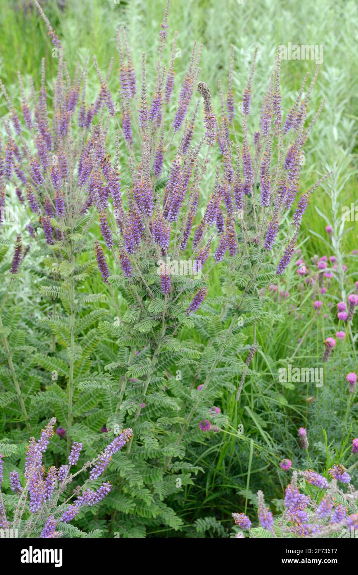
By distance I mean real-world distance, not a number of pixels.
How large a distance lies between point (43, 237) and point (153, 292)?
49.5 inches

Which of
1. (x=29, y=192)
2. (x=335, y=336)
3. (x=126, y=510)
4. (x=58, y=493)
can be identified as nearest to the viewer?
(x=58, y=493)

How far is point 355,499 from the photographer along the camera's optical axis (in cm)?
240

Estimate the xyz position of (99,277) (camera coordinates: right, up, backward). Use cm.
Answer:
(-59, 8, -446)

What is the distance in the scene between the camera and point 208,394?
2848mm

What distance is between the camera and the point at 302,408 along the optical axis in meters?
3.72

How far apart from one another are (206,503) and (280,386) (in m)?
0.87

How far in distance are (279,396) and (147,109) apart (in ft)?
5.84

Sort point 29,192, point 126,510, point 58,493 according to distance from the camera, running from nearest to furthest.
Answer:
1. point 58,493
2. point 126,510
3. point 29,192

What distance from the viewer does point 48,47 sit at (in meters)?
7.34

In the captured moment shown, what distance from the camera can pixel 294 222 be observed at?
2775mm

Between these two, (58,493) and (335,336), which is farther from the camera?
(335,336)

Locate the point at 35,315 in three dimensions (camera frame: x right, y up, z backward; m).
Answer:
(-0.96, -0.19, -3.98)

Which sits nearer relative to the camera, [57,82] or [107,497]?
[107,497]

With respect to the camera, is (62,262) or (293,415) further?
(293,415)

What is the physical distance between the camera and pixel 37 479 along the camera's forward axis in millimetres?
2225

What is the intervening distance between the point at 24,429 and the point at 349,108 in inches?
219

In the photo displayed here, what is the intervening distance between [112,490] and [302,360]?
5.28 feet

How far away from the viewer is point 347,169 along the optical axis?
5777mm

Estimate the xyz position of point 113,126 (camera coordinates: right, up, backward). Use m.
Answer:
(-0.64, 1.59, -5.90)

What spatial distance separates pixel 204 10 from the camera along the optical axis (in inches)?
345

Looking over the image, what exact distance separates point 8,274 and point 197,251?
1.00 meters

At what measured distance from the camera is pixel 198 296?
260 centimetres
